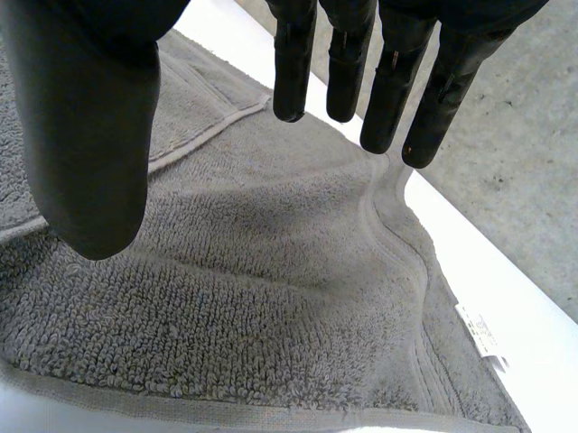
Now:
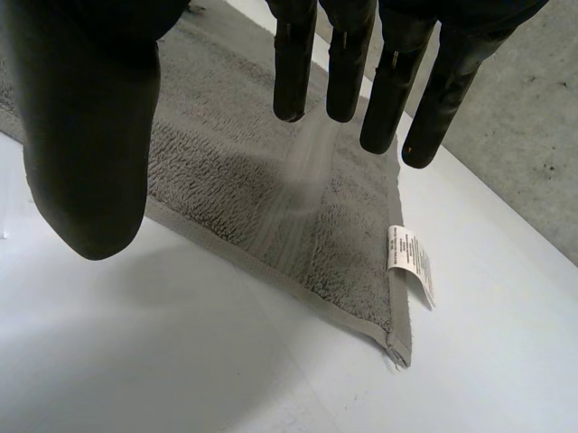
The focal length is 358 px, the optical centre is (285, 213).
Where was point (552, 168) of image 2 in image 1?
[500, 180]
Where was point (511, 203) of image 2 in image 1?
[465, 213]
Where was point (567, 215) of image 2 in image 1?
[514, 224]
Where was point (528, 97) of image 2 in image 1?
[479, 114]
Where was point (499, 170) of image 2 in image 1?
[454, 182]
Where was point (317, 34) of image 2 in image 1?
hidden
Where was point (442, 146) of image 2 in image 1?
hidden
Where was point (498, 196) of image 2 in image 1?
[454, 206]
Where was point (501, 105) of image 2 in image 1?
[455, 120]
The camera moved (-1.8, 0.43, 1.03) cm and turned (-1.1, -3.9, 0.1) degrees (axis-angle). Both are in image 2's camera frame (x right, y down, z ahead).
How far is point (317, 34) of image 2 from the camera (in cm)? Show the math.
Same point in image 1: hidden, so can't triangulate
Depth by eye ~ 74.2 cm
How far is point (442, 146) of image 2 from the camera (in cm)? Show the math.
Same point in image 1: hidden, so can't triangulate
Depth by eye ~ 60.5 cm
